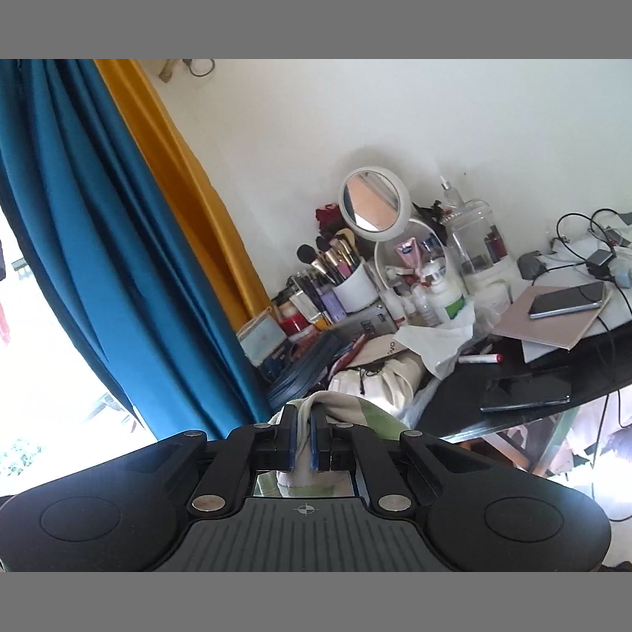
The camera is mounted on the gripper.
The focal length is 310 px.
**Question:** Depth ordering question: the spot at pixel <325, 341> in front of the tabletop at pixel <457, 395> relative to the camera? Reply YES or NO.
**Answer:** NO

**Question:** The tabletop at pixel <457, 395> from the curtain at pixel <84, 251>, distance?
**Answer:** 30.2 in

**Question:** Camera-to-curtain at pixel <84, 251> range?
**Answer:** 19.2 in

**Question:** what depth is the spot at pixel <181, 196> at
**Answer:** 32.3 in

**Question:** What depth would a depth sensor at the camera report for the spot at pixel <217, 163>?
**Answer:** 42.2 in

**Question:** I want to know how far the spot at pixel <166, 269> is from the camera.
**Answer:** 24.6 in

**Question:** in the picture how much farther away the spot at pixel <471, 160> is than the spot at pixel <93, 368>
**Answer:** 7.7 in

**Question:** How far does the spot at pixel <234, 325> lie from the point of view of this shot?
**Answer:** 32.3 in

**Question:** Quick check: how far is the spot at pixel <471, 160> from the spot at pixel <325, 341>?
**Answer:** 26.0 in

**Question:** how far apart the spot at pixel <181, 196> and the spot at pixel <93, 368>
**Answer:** 21.4 in

